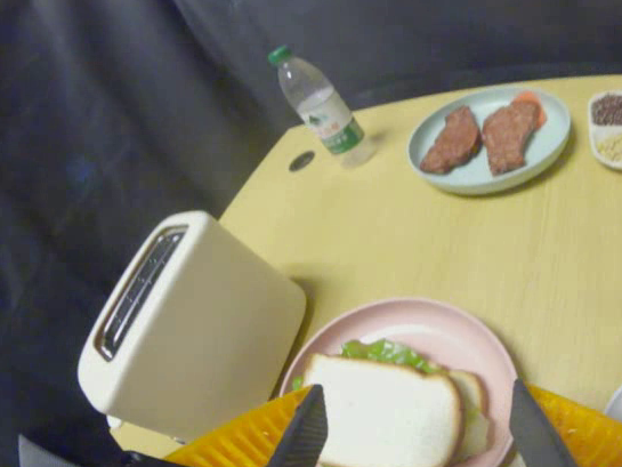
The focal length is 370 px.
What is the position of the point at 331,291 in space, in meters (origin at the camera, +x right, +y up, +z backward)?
(0.021, -0.071, -0.400)

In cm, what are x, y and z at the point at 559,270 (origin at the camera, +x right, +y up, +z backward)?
(20.4, -3.4, -26.0)

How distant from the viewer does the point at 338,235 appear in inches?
18.04

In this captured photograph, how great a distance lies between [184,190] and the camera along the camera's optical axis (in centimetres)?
87.5

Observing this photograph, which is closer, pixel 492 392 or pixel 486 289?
pixel 492 392

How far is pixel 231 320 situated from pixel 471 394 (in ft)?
0.69

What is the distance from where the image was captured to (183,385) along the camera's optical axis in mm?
278

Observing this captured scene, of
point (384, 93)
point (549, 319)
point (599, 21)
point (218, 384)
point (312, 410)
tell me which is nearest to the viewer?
point (312, 410)

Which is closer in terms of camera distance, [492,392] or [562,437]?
[562,437]

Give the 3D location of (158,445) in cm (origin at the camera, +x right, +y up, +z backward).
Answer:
(-24.4, -32.1, -41.4)

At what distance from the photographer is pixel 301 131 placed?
784 millimetres

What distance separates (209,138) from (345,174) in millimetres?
481

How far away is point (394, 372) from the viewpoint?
0.26 m

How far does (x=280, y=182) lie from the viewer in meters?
0.66

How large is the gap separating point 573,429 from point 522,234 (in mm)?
266

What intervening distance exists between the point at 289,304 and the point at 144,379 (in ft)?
0.57

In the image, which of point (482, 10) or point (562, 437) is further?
point (482, 10)

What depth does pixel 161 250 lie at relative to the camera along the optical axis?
34.1 cm

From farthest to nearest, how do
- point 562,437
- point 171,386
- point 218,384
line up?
1. point 218,384
2. point 171,386
3. point 562,437

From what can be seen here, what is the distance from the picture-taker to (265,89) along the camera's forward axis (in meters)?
0.86

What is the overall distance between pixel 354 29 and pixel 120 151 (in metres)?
0.58

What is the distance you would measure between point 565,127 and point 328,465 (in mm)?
458

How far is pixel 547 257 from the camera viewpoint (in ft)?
0.90
